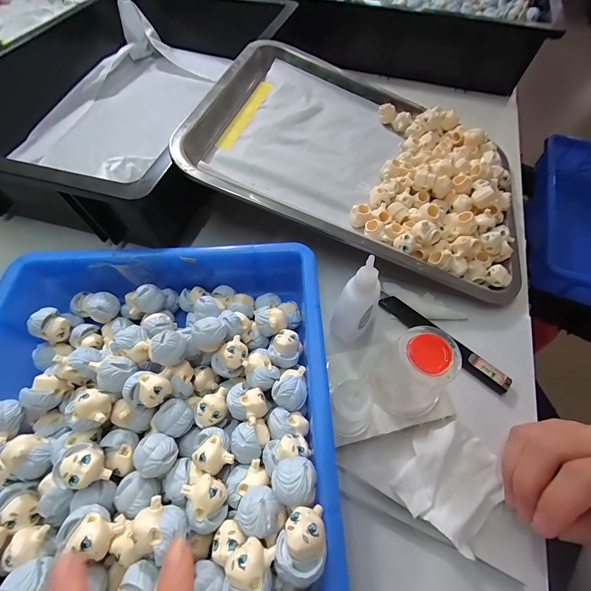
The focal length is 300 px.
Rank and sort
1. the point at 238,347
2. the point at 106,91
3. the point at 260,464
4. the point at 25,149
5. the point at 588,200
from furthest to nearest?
1. the point at 588,200
2. the point at 106,91
3. the point at 25,149
4. the point at 238,347
5. the point at 260,464

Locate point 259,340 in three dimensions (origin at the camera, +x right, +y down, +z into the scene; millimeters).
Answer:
(-29, 37, 246)

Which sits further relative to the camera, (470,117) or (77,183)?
(470,117)

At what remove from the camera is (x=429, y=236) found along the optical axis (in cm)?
26.9

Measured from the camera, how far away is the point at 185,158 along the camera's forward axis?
0.256 metres

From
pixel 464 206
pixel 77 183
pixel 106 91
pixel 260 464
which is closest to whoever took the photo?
pixel 260 464

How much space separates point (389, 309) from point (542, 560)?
0.643 ft

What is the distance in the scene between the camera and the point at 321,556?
0.140m

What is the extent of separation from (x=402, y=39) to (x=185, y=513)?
69.9 cm

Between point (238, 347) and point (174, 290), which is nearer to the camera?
point (238, 347)

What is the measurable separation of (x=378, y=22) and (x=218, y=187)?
18.12 inches

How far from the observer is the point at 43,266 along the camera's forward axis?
24.4 centimetres

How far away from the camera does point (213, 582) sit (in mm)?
155

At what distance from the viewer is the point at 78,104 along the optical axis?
460mm

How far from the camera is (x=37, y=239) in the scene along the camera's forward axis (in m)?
0.335

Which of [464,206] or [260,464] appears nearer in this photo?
[260,464]

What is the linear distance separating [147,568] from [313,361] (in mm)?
138

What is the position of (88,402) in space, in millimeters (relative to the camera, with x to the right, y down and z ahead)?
(-126, 65, 182)

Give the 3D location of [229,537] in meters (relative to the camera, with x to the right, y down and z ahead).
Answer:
(-0.036, 0.130, 0.161)

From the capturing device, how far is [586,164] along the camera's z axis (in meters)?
0.594

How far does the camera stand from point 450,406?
0.234 metres

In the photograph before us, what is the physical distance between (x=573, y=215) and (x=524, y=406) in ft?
1.716

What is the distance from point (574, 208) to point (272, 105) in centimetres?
60.8
